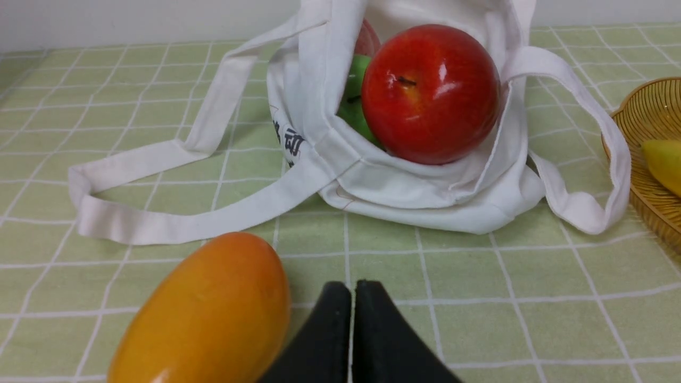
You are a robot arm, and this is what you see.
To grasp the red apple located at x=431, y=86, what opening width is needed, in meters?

approximately 0.077 m

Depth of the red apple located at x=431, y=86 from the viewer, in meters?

approximately 0.261 m

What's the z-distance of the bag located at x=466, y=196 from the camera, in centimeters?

approximately 28.1 cm

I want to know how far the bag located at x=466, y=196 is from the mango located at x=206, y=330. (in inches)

approximately 6.4 in

